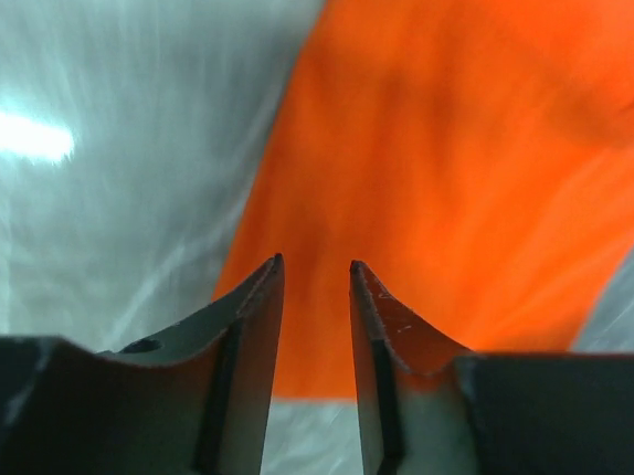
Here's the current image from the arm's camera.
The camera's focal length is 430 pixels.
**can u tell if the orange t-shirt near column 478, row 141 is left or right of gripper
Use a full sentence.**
To reach the orange t-shirt near column 478, row 141, the hand has to go right.

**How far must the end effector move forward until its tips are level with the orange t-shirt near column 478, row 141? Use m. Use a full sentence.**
Counting only the direction the gripper points, the orange t-shirt near column 478, row 141 is ahead of the jaw tips by 0.075 metres.

